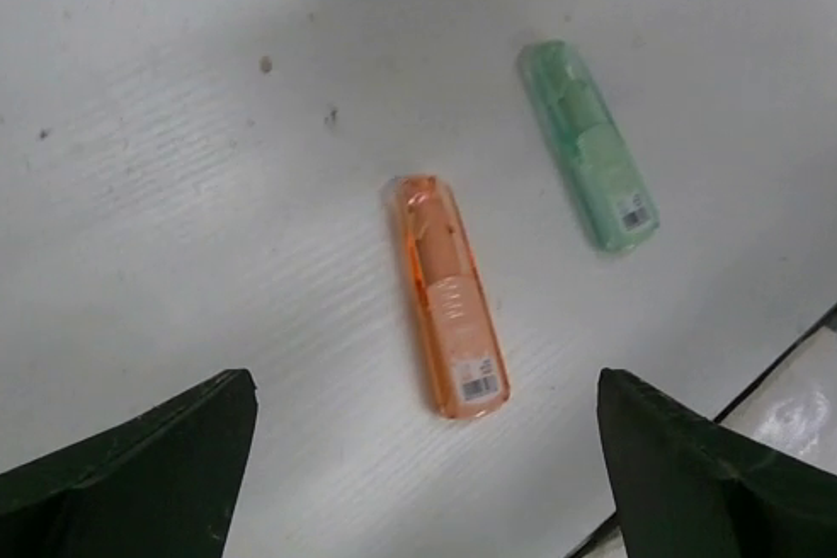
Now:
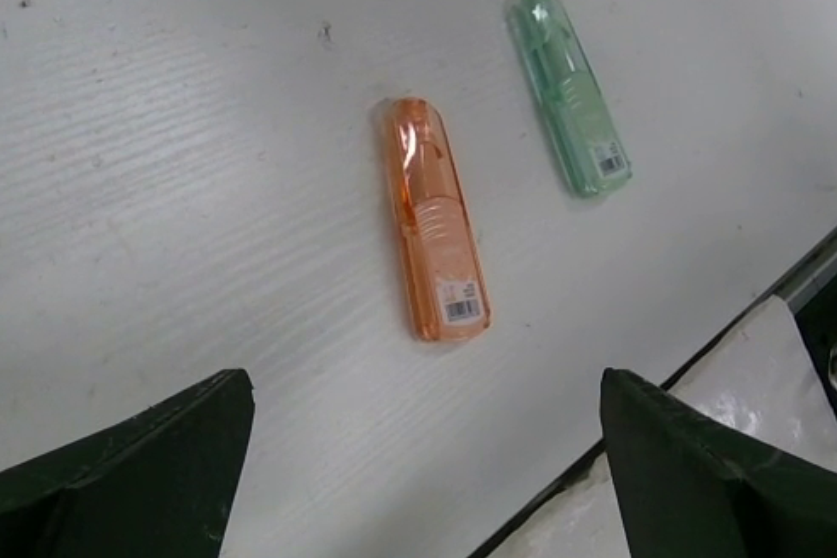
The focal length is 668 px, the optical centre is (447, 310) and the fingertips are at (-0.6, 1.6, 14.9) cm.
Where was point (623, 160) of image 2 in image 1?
[648, 211]
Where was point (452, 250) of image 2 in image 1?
[467, 328]
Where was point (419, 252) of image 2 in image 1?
[434, 333]
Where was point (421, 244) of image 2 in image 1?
[435, 325]
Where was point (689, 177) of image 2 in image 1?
[725, 215]
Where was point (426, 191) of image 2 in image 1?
[438, 271]
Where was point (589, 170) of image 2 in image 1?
[612, 226]
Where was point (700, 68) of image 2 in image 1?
[735, 95]
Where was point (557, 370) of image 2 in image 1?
[583, 431]
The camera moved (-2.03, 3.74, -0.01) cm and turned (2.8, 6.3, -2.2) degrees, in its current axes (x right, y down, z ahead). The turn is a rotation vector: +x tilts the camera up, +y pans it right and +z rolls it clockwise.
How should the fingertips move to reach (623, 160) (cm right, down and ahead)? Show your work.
Same point in image 1: (648, 211)
Lens distortion: small
Corrected for the turn = (648, 211) rotated by (-2.8, -6.3, 2.2) degrees = (572, 252)
Disparity in y = 252 - 160 = 92 px
Pixels from centre = 252 - 310 = -58 px
Depth = (focal length · move down - pixels from centre · move ahead) / disparity = (668 · 3.74 - (-58) · (-0.01)) / 92 = (2498.32 - 0.58) / 92 = 2497.74 / 92 = 27.1 cm
Right of the camera = (x - centre x) · depth / focal length = (623 - 447) · 27.1 / 668 = 7.1 cm
Down from the camera = (y - centre y) · depth / focal length = (160 - 310) · 27.1 / 668 = -6.1 cm
Offset = (right, down, depth) - fingertips = (7.1, -6.1, 27.1) - (-0.6, 1.6, 14.9) = (7.7, -7.7, 12.2) cm
Between the fingers? no
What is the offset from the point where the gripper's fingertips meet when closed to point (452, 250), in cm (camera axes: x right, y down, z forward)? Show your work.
Same point in image 1: (467, 328)
Lens distortion: small
Corrected for the turn = (467, 328) rotated by (-2.8, -6.3, 2.2) degrees = (392, 360)
Disparity in y = 360 - 250 = 110 px
Pixels from centre = 360 - 310 = 50 px
Depth = (focal length · move down - pixels from centre · move ahead) / disparity = (668 · 3.74 - 50 · (-0.01)) / 110 = (2498.32 - (-0.5)) / 110 = 2498.82 / 110 = 22.7 cm
Right of the camera = (x - centre x) · depth / focal length = (452 - 447) · 22.7 / 668 = 0.2 cm
Down from the camera = (y - centre y) · depth / focal length = (250 - 310) · 22.7 / 668 = -2.0 cm
Offset = (right, down, depth) - fingertips = (0.2, -2.0, 22.7) - (-0.6, 1.6, 14.9) = (0.8, -3.6, 7.8) cm
Between the fingers? no
